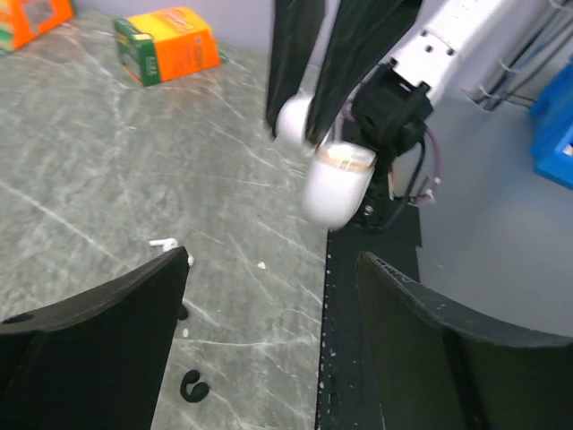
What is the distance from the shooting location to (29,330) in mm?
68

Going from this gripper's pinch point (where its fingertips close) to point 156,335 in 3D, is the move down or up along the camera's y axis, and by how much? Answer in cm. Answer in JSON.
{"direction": "down", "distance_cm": 2.2}

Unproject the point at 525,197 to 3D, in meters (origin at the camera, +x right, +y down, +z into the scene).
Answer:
(0.374, -0.031, 0.541)

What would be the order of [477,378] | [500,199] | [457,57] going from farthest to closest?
[500,199], [457,57], [477,378]

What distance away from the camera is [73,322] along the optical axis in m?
0.076

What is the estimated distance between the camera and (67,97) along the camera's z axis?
1.581ft

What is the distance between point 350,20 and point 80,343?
118 mm

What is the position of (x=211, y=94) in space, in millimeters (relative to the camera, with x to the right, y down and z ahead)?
(-114, -191, 543)

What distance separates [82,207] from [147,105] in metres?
0.189

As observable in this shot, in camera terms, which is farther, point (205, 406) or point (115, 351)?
point (205, 406)

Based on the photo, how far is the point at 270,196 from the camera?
0.451 meters

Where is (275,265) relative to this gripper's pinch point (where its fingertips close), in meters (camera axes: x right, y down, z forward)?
(-0.005, 0.037, 0.247)

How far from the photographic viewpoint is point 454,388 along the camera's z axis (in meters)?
0.064

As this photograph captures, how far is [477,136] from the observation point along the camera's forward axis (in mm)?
611

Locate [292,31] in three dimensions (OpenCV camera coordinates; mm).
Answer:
(2, -64, 121)

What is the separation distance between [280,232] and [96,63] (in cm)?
39.8

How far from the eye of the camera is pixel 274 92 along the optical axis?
13.2 cm

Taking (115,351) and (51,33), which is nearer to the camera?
(115,351)

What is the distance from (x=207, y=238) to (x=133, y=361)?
304mm

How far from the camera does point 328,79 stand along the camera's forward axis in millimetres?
123

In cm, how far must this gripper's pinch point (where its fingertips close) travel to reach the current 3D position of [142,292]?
5.8

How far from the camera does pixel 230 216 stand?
422 millimetres

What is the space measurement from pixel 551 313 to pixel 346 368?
0.922ft

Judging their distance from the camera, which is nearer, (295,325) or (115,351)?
(115,351)

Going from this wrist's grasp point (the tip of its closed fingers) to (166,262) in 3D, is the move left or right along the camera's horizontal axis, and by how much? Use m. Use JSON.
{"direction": "left", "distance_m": 0.037}

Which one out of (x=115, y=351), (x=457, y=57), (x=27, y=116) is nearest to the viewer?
(x=115, y=351)

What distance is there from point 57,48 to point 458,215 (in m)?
0.651
